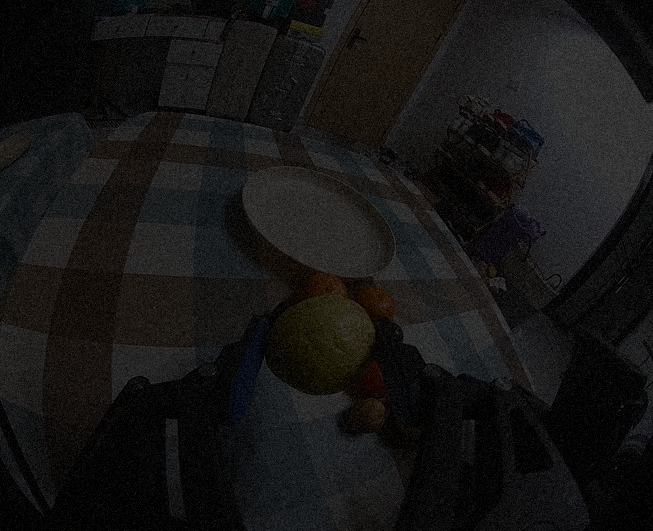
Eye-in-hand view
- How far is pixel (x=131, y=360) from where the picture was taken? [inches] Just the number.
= 5.0
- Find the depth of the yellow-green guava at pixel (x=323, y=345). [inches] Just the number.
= 3.7
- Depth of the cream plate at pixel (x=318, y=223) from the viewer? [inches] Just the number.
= 12.5
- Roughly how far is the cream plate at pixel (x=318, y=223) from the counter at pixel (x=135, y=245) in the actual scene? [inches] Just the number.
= 8.5
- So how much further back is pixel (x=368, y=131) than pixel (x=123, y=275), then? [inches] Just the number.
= 88.6
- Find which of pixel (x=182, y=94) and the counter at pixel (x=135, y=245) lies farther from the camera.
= pixel (x=182, y=94)
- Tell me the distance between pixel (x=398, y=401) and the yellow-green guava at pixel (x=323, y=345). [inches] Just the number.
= 1.4
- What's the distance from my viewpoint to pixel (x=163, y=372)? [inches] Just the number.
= 5.3
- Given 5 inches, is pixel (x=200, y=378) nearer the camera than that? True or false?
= true
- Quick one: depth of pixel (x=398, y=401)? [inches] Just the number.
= 2.9
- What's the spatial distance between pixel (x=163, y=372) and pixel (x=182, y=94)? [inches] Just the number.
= 68.8
